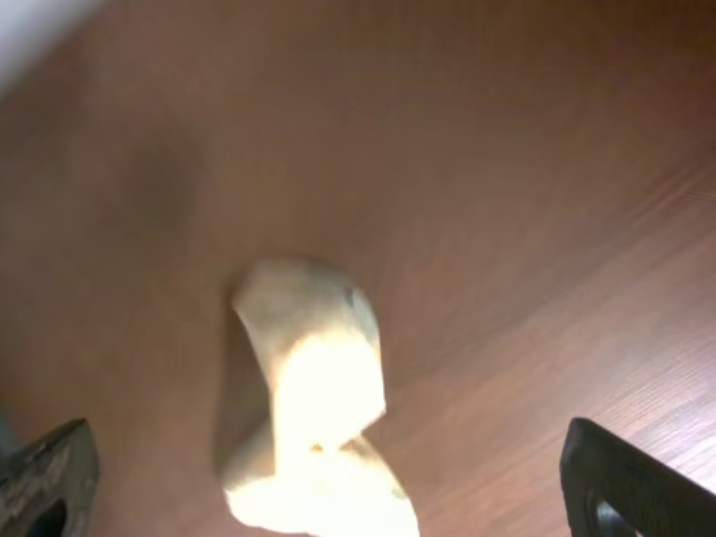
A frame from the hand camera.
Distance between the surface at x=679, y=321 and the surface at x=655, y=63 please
They're about 17.1 cm apart.
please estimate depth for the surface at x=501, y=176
Approximately 34.0 cm.
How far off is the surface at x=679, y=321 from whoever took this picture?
Approximately 32.2 cm.
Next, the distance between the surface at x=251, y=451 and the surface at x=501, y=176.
I get 25.1 cm.
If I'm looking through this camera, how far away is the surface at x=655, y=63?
I'd estimate 32.9 cm.
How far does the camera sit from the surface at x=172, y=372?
Depth: 37.0 cm.
